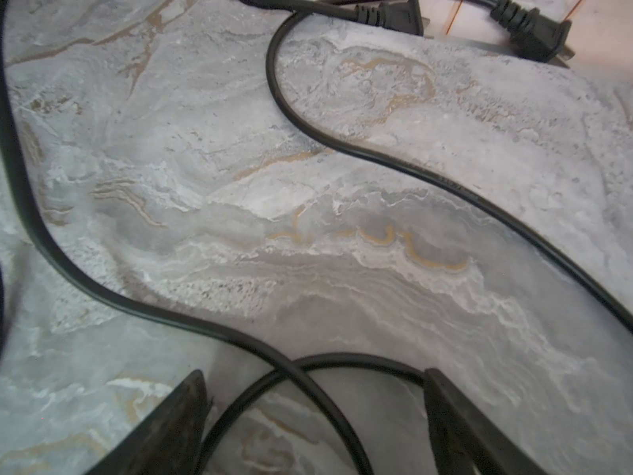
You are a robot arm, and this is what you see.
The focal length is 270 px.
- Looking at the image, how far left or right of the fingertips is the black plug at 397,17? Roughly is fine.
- right: 0.05 metres
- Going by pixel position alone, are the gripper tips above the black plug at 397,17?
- no
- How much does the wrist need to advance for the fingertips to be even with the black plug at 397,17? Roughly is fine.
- 0.14 metres
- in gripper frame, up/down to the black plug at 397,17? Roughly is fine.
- up: 0.13 metres
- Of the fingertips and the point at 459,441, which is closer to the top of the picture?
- the fingertips
